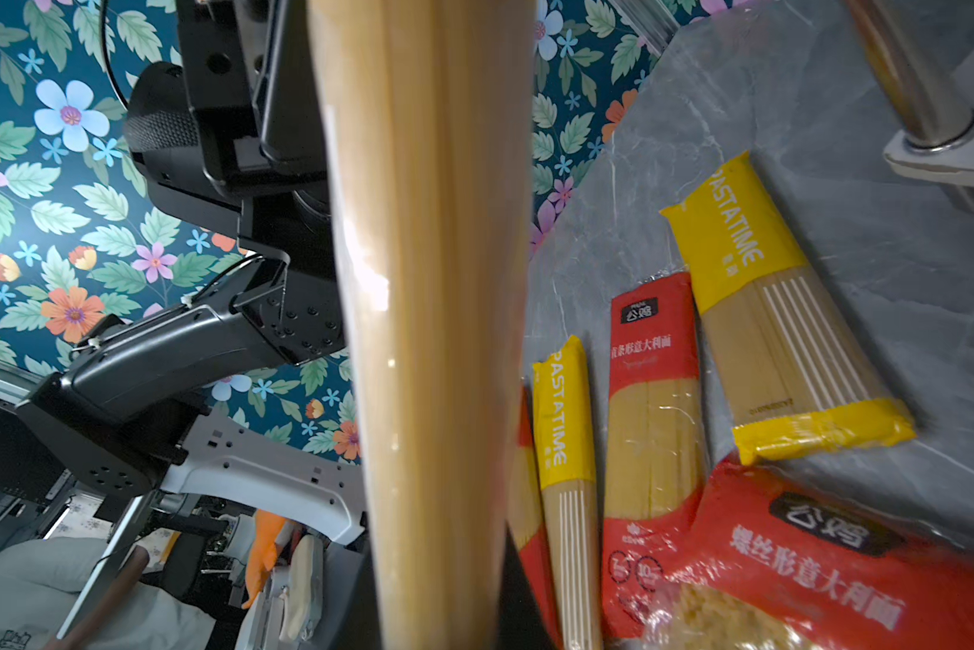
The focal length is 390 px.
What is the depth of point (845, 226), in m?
0.31
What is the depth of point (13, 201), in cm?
56.3
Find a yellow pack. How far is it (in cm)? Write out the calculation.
Location: (562, 403)
Edges: (556, 352), (567, 480)
Size in pixels = √((567 − 556)² + (480 − 352)²) = 128 px
Physical size ≈ 13.8 cm
Distance = focal length × physical size / size in pixels = 390 × 13.8 / 128 = 42.0 cm
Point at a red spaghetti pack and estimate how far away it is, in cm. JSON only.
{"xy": [801, 577], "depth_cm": 20.3}
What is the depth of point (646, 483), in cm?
32.5
